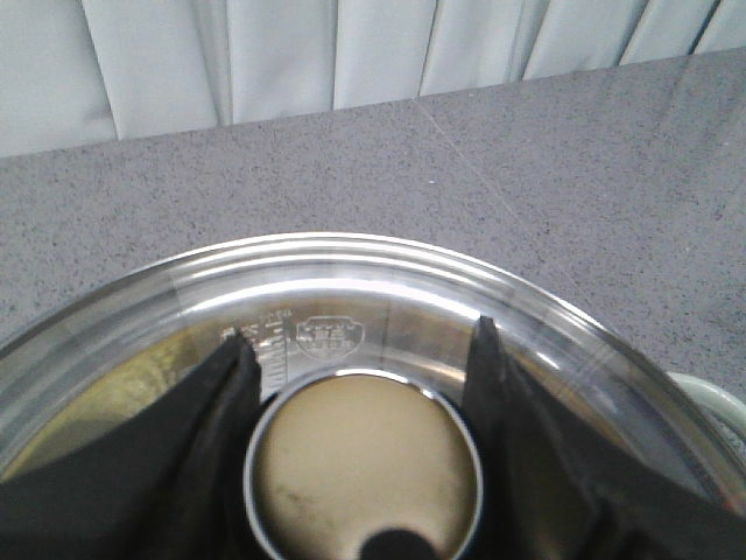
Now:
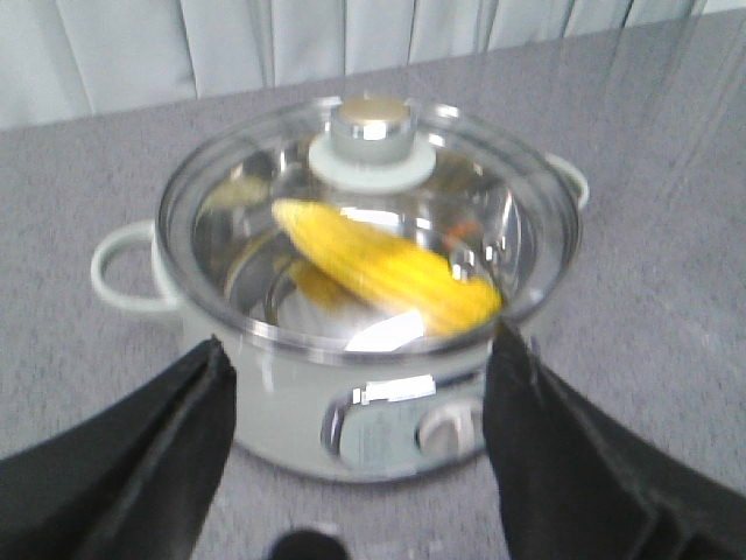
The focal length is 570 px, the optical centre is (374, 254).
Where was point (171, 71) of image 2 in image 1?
[76, 104]
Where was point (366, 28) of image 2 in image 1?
[364, 48]
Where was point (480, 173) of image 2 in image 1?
hidden
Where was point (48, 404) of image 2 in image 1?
out of view
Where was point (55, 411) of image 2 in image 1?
out of view
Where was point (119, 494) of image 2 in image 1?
on the gripper
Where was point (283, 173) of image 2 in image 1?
hidden
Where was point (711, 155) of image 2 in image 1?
out of view
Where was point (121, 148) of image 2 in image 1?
out of view
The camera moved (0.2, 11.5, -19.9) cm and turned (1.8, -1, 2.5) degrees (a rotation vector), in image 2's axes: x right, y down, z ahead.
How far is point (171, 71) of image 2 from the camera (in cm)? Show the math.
In image 1: (76, 104)
Lens distortion: small
Without the rotation = (76, 104) rotated by (-1.8, 1, -2.5) degrees = (85, 137)
Parallax in x = 85 - 171 = -86 px
Pixels from centre = 85 - 374 = -289 px
Depth = (focal length · move right - pixels from centre · move ahead) / parallax = (570 · 0.2 - (-289) · (-19.9)) / (-86) = (114 - 5751.1) / (-86) = -5637.1 / (-86) = 65.5 cm
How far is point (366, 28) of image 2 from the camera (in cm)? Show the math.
In image 1: (364, 48)
Lens distortion: small
Without the rotation = (364, 48) rotated by (-1.8, 1, -2.5) degrees = (366, 68)
Parallax in y = 68 - 28 = 40 px
Pixels from centre = 68 - 254 = -186 px
Depth = (focal length · move down - pixels from centre · move ahead) / parallax = (570 · 11.5 - (-186) · (-19.9)) / 40 = (6555 - 3701.4) / 40 = 2853.6 / 40 = 71.3 cm
